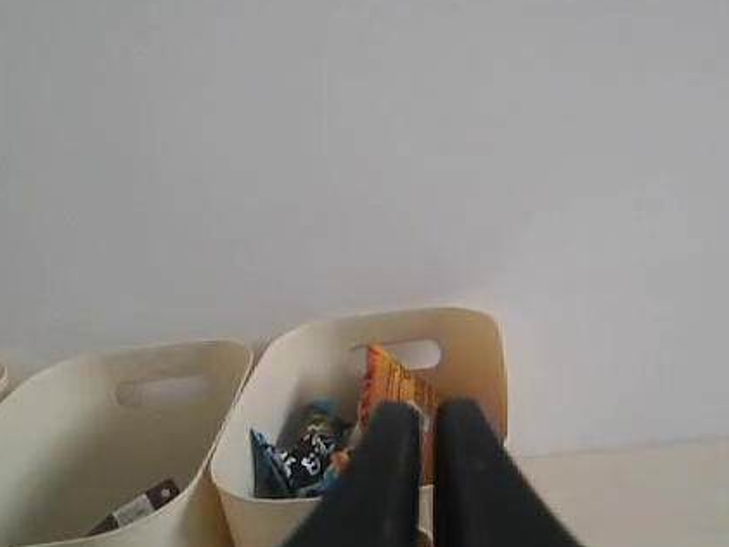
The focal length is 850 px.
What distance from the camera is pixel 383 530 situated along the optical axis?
8.3cm

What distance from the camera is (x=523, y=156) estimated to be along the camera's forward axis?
0.627m

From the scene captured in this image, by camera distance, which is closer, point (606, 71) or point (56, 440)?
point (606, 71)

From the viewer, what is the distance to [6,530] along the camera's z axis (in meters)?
0.615

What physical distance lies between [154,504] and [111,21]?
340 mm

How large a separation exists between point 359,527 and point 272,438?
0.545 metres

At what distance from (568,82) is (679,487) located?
0.320 m

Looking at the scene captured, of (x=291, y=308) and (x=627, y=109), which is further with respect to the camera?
(x=291, y=308)

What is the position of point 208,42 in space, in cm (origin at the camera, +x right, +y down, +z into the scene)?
(-11.2, -16.7, 62.0)

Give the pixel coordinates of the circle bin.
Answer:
(300, 516)

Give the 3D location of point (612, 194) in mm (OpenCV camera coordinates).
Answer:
(187, -59, 631)

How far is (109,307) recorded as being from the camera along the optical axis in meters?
0.709

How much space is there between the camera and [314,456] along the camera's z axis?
0.573 m

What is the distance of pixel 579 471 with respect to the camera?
27.10 inches

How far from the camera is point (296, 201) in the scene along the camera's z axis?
66.0 centimetres

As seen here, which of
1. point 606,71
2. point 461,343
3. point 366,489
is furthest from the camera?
point 461,343

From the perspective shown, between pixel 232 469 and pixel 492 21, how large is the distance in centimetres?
34.7

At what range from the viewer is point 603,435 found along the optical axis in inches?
27.90
